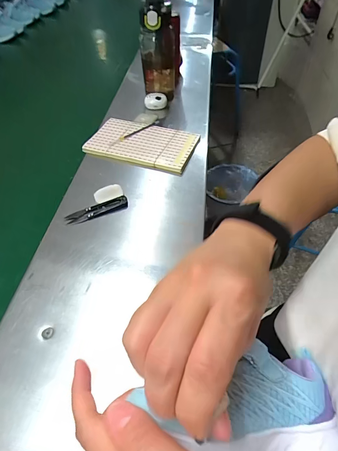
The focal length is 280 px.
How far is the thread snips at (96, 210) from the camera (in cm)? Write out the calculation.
Endpoints: (65, 221), (127, 200)
True size ~ 10.6 cm
Size in the image = sqrt((127 - 65)**2 + (221 - 200)**2) = 65 px
Distance from the camera = focal length * true size / size in the image = 280 * 10.6 / 65 = 45.7 cm
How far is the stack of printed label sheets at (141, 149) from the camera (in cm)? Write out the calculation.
Endpoints: (94, 133), (191, 156)
True size ~ 19.6 cm
Size in the image = sqrt((191 - 94)**2 + (156 - 133)**2) = 100 px
Distance from the camera = focal length * true size / size in the image = 280 * 19.6 / 100 = 54.9 cm
